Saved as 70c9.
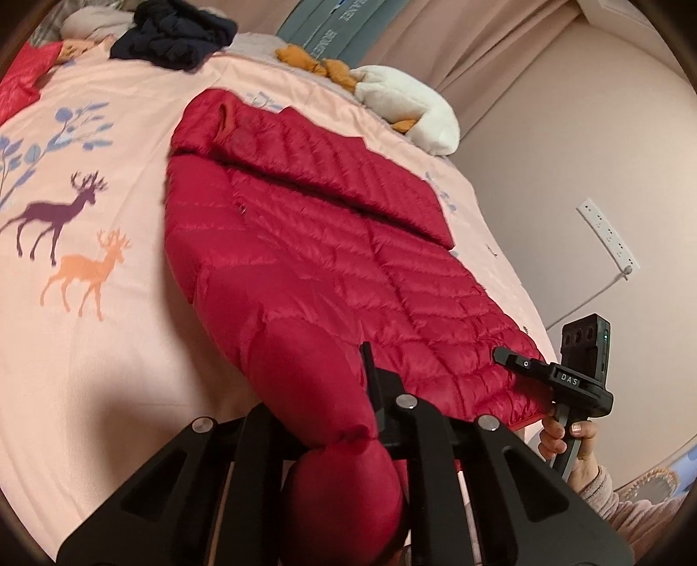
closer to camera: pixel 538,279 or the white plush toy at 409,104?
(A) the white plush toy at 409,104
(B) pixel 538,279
A
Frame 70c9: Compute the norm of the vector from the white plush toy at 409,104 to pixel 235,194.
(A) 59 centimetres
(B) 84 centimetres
B
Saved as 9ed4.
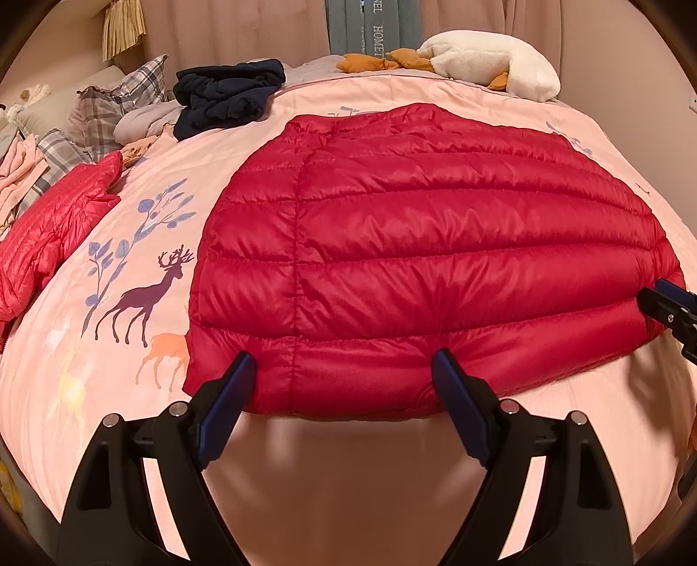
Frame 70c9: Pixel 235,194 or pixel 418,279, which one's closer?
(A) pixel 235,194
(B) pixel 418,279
A
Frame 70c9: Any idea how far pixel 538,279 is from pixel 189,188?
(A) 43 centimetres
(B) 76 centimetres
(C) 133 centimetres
C
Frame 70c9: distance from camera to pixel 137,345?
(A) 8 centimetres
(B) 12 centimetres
B
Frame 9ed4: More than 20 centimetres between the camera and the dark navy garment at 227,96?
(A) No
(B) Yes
B
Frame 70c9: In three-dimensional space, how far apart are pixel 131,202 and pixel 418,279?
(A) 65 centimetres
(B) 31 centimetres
B
